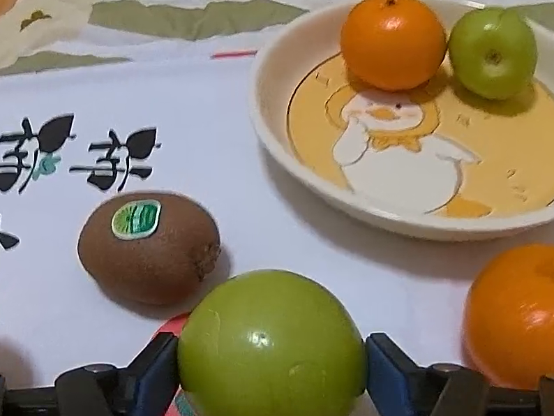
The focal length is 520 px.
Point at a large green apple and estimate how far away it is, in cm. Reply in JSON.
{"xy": [269, 350], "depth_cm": 12.0}
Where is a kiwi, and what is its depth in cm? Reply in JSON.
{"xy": [149, 248], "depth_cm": 20.1}
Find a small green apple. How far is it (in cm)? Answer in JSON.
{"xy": [490, 47], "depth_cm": 25.3}
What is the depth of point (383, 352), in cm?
12.2
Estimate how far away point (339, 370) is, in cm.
12.3
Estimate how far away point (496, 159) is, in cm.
25.1
